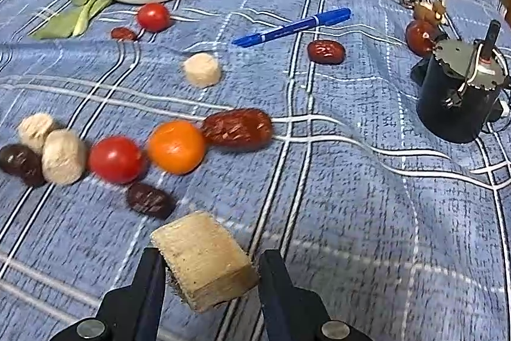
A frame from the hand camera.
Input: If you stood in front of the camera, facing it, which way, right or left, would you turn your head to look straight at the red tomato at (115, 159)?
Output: right
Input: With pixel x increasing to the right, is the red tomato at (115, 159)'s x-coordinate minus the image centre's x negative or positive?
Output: negative
